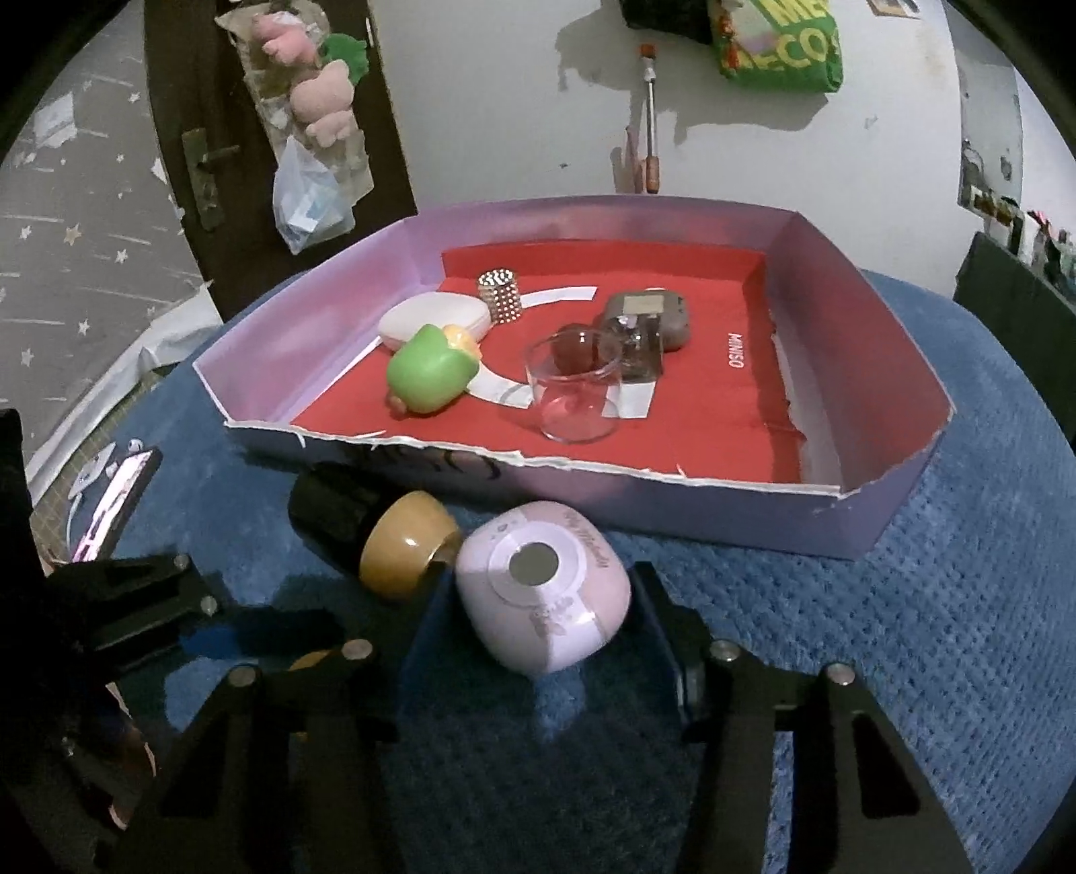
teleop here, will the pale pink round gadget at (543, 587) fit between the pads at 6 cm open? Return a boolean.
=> True
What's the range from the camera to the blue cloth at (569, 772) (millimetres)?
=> 89 mm.
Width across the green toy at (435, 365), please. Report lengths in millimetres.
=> 49 mm.
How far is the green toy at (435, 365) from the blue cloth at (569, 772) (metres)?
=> 0.168 m.
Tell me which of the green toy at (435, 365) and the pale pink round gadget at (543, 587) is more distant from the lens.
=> The green toy.
